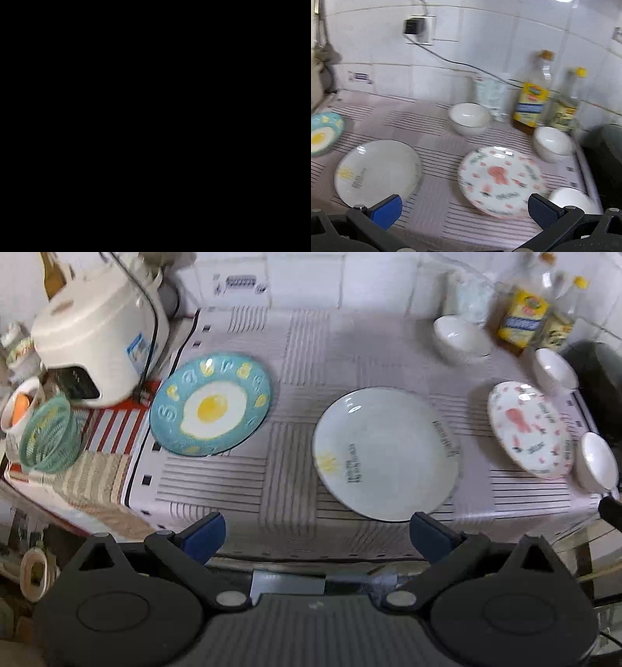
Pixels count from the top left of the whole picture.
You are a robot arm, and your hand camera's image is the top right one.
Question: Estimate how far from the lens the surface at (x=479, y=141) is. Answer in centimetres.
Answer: Approximately 54.4 cm.

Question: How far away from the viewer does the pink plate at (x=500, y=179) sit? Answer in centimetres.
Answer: I'd estimate 43.7 cm.

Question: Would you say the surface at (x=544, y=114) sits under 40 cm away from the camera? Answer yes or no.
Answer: No.

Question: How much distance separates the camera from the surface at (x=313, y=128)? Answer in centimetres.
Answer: Estimated at 50.2 cm.

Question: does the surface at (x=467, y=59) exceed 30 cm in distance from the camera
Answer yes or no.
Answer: Yes.

